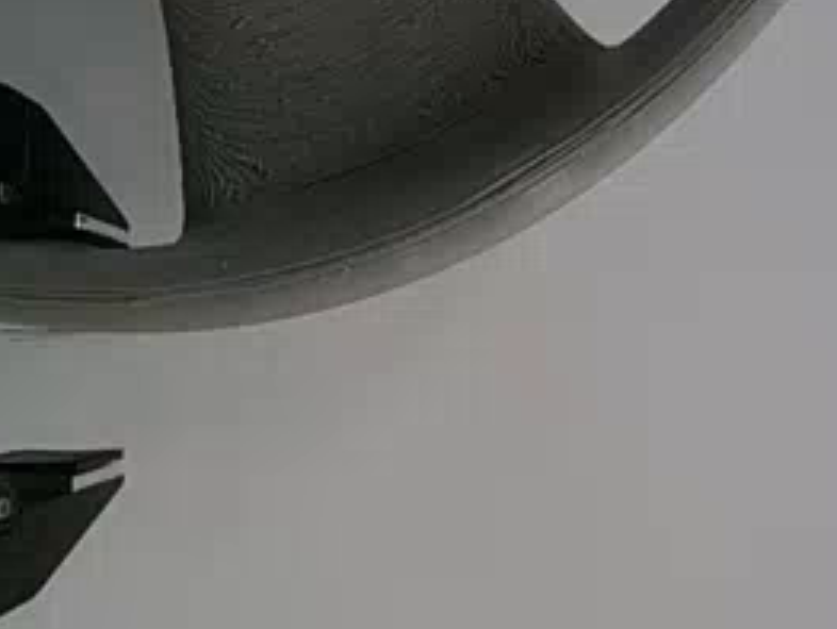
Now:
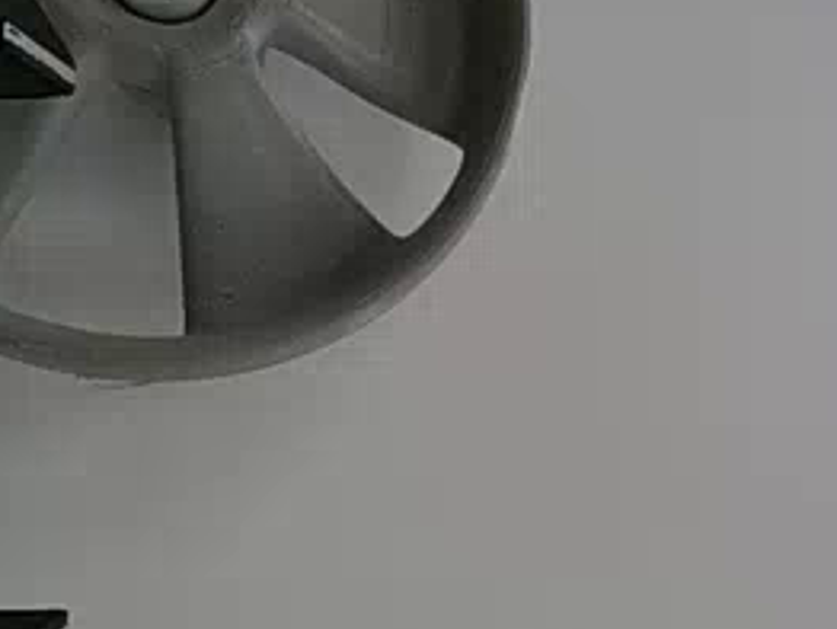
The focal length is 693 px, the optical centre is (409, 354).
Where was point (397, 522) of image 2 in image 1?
[491, 517]
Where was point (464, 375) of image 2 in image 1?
[637, 291]
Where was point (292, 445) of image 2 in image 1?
[335, 372]
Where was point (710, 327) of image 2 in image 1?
out of view
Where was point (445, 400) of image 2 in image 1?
[598, 330]
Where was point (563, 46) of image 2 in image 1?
out of view
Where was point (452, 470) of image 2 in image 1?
[592, 448]
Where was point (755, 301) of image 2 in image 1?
out of view
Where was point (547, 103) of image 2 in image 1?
out of view
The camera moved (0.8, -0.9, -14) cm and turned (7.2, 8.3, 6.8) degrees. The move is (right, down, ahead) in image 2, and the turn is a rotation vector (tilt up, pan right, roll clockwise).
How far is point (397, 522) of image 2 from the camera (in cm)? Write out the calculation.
Same point in image 1: (491, 517)
Lens distortion: small
Without the rotation = (491, 517) rotated by (-7.2, -8.3, -6.8) degrees = (416, 605)
Parallax in y = 605 - 522 = 83 px
Pixels from centre = 605 - 354 = 251 px
Depth = (focal length * move down - pixels from centre * move ahead) / parallax = (693 * (-0.9) - 251 * (-14)) / 83 = (-623.7 - (-3514)) / 83 = 2890.3 / 83 = 34.8 cm
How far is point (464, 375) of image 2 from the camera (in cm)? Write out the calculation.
Same point in image 1: (637, 291)
Lens distortion: small
Without the rotation = (637, 291) rotated by (-7.2, -8.3, -6.8) degrees = (526, 359)
Parallax in x = 526 - 464 = 62 px
Pixels from centre = 526 - 409 = 117 px
Depth = (focal length * move right - pixels from centre * move ahead) / parallax = (693 * 0.8 - 117 * (-14)) / 62 = (554.4 - (-1638)) / 62 = 2192.4 / 62 = 35.4 cm
